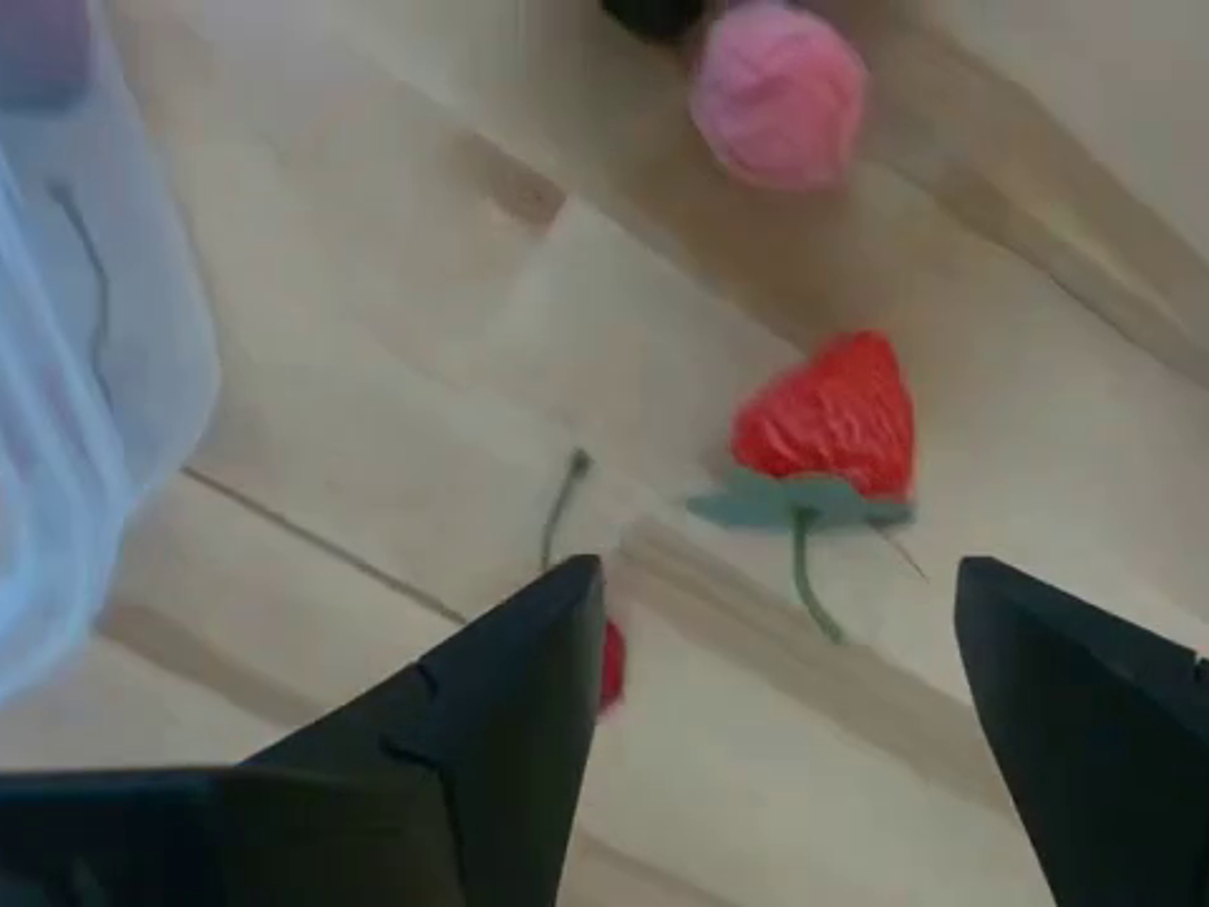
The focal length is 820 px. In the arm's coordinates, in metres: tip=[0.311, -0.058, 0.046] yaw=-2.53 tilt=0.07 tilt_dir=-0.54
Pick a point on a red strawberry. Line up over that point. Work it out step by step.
Red strawberry: at (822, 442)
Going straight down, the gripper lands at: (795, 503)
Offset right in the image ≈ 0.005 m
Offset up in the image ≈ 0.012 m
Image right, in the arm's axes = (cos(yaw), sin(yaw)) = (cos(-2.53), sin(-2.53)) = (-0.819, -0.574)
Image up, in the arm's axes = (-sin(yaw), cos(yaw)) = (0.574, -0.819)
Move = offset right · image right + offset up · image up = 0.005 · (-0.819, -0.574) + 0.012 · (0.574, -0.819) = (0.003, -0.013) m
New position = tip + move = (0.311, -0.058) + (0.003, -0.013) = (0.314, -0.071) m
Length of the move = √(0.003² + (-0.013)²) = 0.013 m
Lined up before the move (within 0.02 m)? 0.013 < 0.02, so yes
